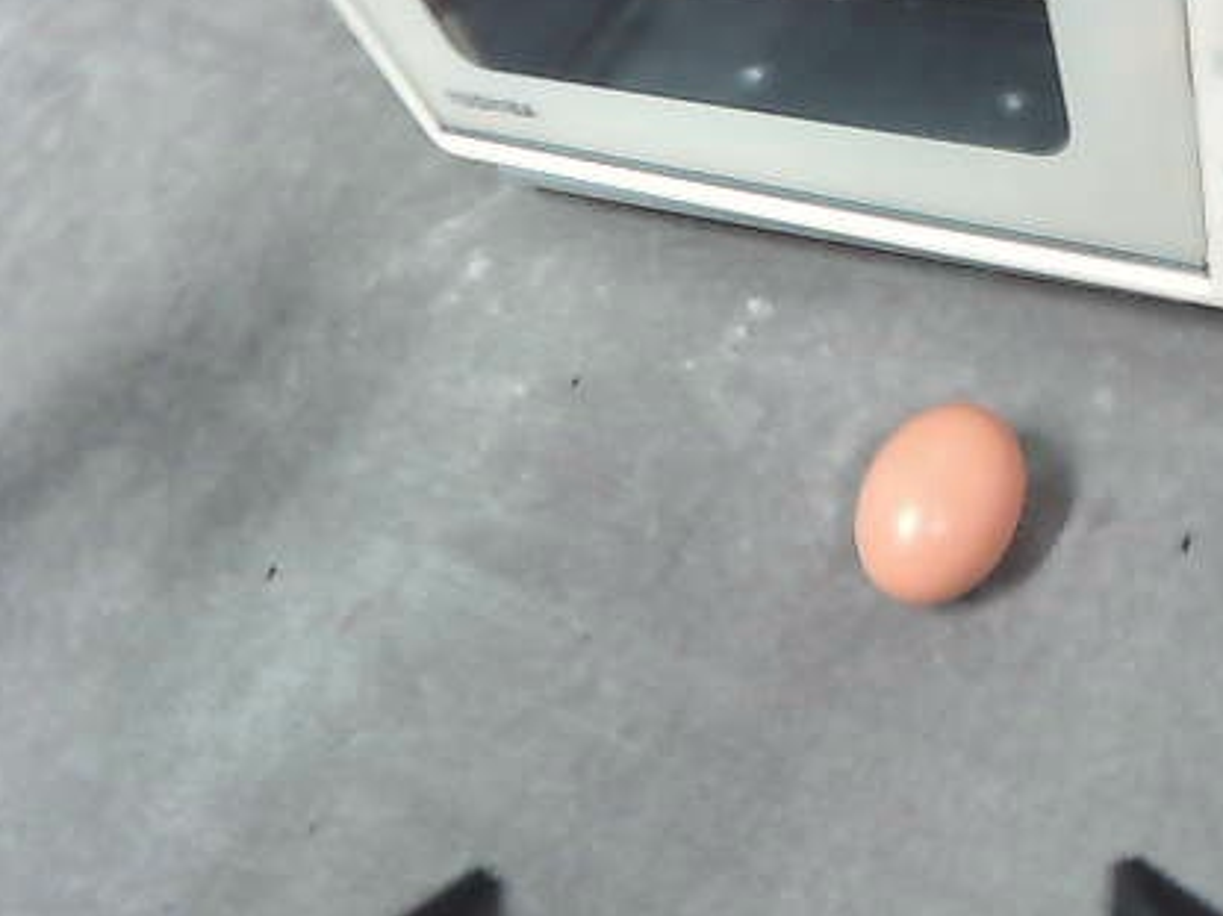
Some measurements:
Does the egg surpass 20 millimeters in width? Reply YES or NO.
YES
